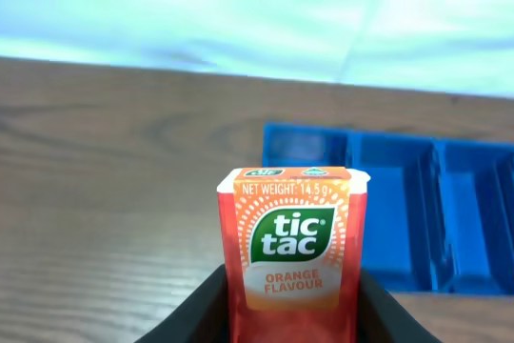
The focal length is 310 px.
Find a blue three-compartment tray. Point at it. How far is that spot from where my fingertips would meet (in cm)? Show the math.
Where the fingertips would meet: at (287, 286), depth ≈ 9.6 cm
Blue three-compartment tray: at (452, 236), depth ≈ 30.9 cm
Ahead = object depth − fingertip depth = 30.9 − 9.6 = 21.3 cm
Right of the fingertips ≈ 16.7 cm
Down from the fingertips ≈ 2.9 cm
Straight-line distance = √(ahead² + right² + down²) = √(21.3² + 16.7² + 2.9²) = 27.2 cm
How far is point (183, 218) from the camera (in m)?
0.370
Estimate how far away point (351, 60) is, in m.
0.409
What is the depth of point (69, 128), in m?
0.396
